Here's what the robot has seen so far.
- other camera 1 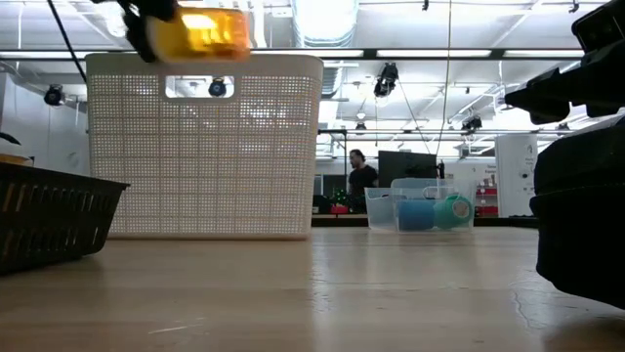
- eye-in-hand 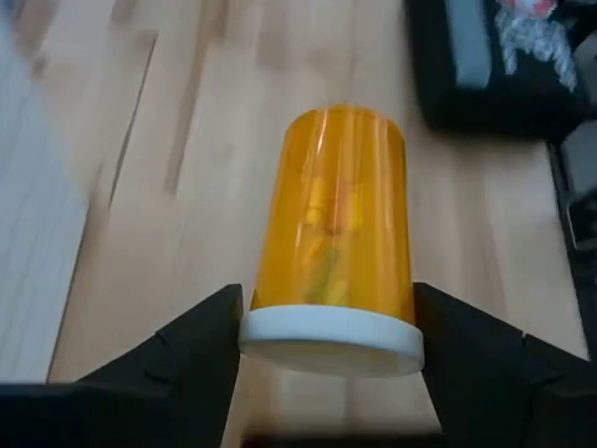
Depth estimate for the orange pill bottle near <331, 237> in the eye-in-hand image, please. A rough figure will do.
roughly 0.09 metres
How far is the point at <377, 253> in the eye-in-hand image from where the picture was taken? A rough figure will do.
roughly 0.09 metres
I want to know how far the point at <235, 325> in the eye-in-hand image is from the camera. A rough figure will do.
roughly 0.09 metres
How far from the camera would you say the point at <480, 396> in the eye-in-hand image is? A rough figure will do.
roughly 0.07 metres
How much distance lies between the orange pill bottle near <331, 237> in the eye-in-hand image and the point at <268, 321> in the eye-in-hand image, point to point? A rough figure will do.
roughly 0.02 metres
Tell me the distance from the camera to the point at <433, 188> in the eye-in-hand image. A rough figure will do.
roughly 0.32 metres
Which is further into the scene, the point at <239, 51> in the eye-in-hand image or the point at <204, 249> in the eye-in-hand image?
the point at <239, 51> in the eye-in-hand image
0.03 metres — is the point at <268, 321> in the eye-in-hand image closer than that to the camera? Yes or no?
no
